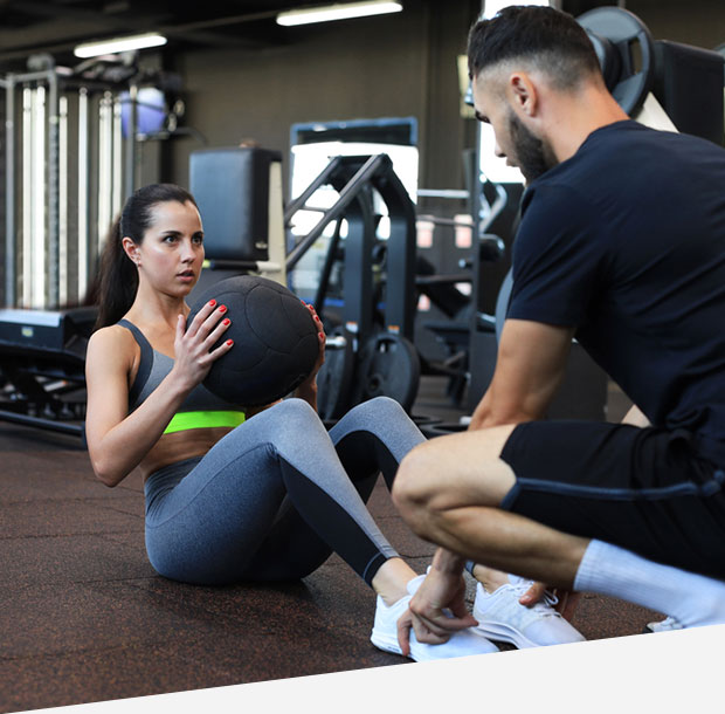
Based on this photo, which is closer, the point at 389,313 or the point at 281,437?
the point at 281,437

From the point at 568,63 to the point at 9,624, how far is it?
135 centimetres

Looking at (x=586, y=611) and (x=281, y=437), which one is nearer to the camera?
(x=281, y=437)

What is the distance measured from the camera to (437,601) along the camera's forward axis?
159 cm

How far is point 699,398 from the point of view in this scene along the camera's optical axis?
4.56 ft

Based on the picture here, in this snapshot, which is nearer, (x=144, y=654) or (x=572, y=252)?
(x=572, y=252)

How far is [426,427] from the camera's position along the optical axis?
15.7 feet

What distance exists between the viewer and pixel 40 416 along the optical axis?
517cm

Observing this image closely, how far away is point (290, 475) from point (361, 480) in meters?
0.30

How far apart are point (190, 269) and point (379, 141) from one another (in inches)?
359

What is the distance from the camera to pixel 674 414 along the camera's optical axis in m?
1.43

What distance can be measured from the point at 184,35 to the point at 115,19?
868mm

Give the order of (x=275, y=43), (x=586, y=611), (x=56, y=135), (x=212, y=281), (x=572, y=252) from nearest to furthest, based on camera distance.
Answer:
(x=572, y=252) < (x=586, y=611) < (x=212, y=281) < (x=56, y=135) < (x=275, y=43)

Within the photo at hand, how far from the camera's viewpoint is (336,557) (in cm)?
258

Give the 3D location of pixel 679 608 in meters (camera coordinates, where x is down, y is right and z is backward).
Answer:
(0.35, 0.44, -1.46)

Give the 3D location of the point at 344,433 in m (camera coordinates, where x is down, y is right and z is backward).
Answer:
(0.14, -0.03, -1.98)

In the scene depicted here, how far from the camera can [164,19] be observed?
1175cm

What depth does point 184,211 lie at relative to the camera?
7.22ft

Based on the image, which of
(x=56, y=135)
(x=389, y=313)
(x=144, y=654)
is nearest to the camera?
(x=144, y=654)

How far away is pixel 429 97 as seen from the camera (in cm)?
1072

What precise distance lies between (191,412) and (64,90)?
5.29m

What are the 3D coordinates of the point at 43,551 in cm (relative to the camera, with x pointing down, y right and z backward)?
(47, -77, -254)

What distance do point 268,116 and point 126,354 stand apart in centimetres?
1046
